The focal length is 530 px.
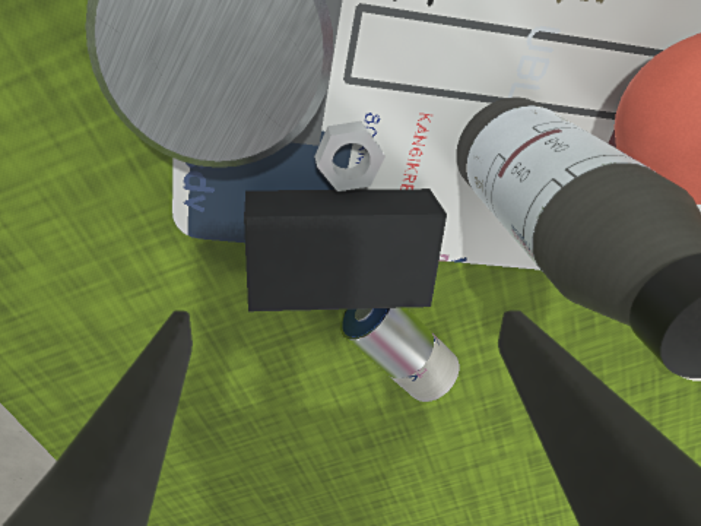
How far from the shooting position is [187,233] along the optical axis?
0.25 m

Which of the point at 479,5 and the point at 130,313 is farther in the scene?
the point at 130,313

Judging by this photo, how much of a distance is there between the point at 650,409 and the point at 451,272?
0.19 metres

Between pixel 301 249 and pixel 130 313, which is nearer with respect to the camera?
pixel 301 249

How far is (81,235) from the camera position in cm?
24.2

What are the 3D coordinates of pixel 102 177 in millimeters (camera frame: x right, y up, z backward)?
(-111, 38, -229)

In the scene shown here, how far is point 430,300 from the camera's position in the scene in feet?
0.83

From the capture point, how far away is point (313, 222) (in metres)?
0.22

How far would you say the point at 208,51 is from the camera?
17.7 centimetres

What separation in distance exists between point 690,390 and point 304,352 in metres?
0.25

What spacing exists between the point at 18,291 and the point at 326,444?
203 mm

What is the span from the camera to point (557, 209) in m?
0.17

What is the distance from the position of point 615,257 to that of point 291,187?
0.463ft

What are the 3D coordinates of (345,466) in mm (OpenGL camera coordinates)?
(-4, -136, -355)

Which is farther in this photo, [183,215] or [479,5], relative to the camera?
[183,215]

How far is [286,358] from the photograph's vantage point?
299 mm

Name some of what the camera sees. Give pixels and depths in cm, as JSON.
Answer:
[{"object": "nut", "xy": [357, 171], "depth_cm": 23.8}, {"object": "can", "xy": [212, 72], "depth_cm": 18.1}, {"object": "battery", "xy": [402, 349], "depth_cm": 26.4}, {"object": "bottle", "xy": [617, 237], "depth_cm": 15.2}, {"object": "block", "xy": [342, 249], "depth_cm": 23.1}]

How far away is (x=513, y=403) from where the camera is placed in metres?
0.34
